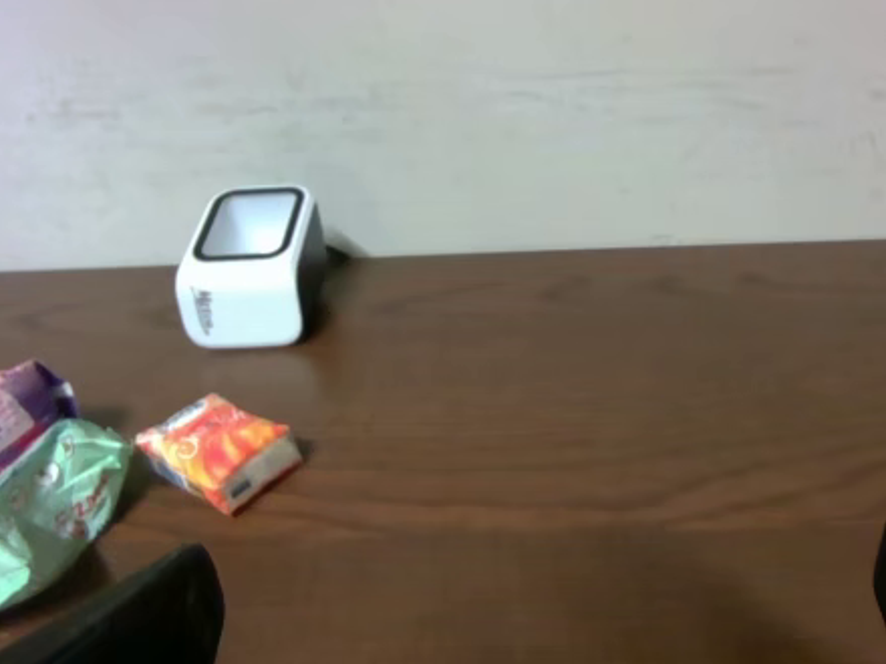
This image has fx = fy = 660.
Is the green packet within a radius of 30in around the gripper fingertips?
Yes
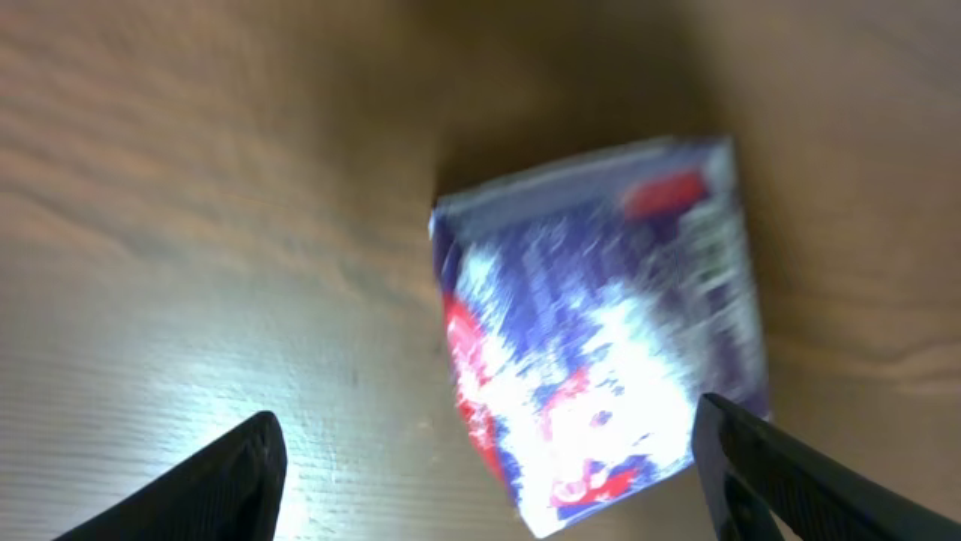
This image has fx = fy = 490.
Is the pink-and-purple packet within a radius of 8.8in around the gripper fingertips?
Yes
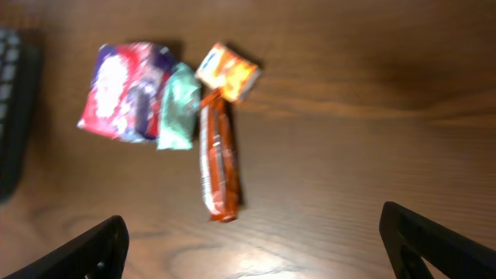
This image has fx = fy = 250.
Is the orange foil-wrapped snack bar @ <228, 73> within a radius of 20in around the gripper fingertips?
Yes
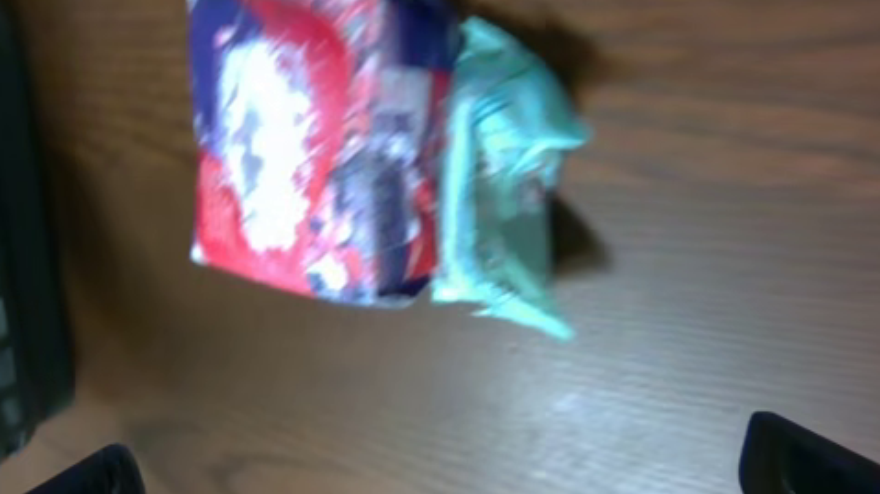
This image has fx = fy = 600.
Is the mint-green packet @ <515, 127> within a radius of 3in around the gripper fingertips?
No
